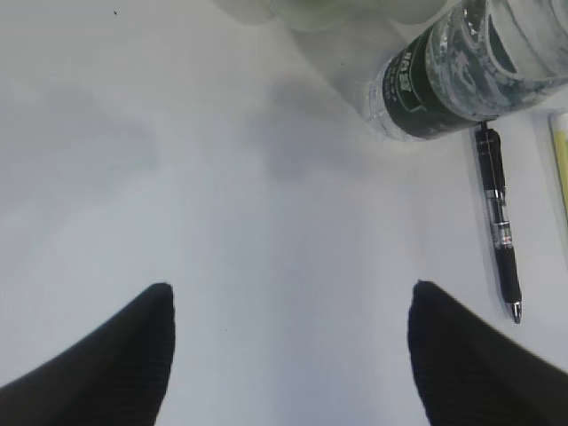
(1) If the image gets a direction arrow showing which way the bottle @ (461,72) must move to reach the gripper, does it point left or right?
1: left
2: right
Solution: 1
(2) If a function returns true when its first argument is farther from the camera, does `check(the pen @ (500,223), the bottle @ (461,72))` return true?
1: yes
2: no
Solution: 1
(3) Towing the bottle @ (461,72) and the pen @ (500,223) away from the lens together, is the bottle @ (461,72) the trailing one?
1: no
2: yes
Solution: 2
